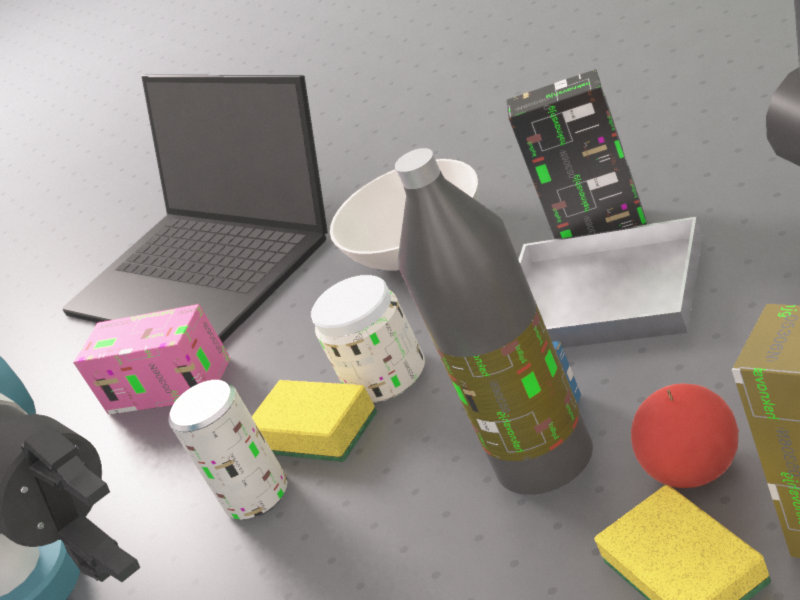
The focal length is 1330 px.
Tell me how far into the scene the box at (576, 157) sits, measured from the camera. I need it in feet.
It's roughly 4.3 ft from the lens.
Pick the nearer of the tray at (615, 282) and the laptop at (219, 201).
It's the tray.
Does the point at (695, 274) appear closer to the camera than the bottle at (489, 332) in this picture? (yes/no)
No
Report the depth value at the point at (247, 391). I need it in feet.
It's about 4.6 ft away.
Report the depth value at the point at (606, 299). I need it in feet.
Around 4.2 ft.
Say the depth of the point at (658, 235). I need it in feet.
Somewhere near 4.3 ft.
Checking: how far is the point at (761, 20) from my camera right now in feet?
Somewhere near 5.3 ft.
